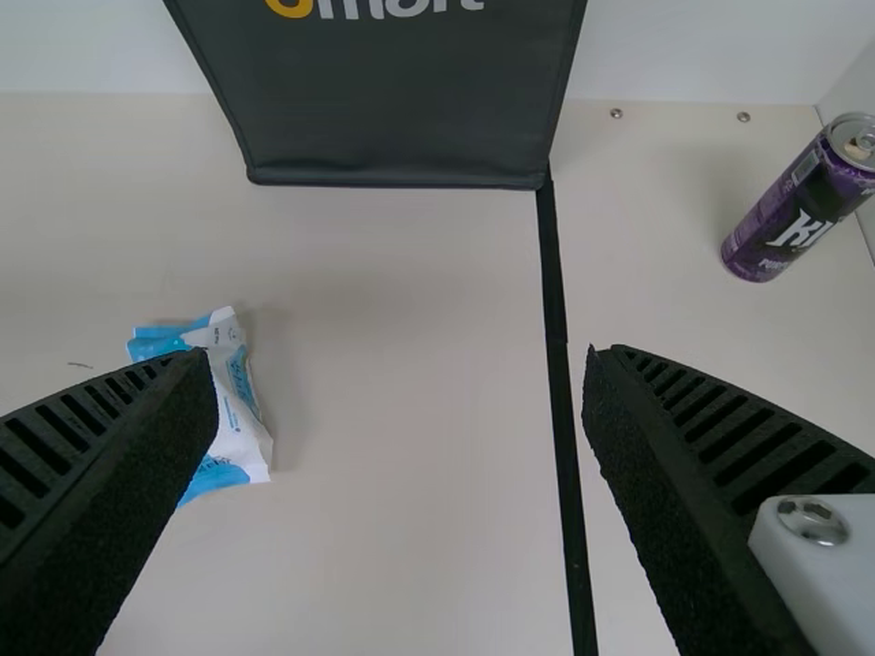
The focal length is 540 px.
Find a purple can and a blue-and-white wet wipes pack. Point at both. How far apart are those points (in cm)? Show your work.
Purple can: pixel (827, 181), depth ≈ 37.8 cm
Blue-and-white wet wipes pack: pixel (238, 457), depth ≈ 40.1 cm
Offset across the image ≈ 47.2 cm
Depth offset = 40.1 − 37.8 = 2.3 cm
Total distance = √(offset across the image² + depth offset²) = √(47.2² + 2.3²) = 47.3 cm
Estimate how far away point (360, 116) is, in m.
0.467
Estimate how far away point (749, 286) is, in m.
0.496
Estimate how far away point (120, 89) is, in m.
0.586
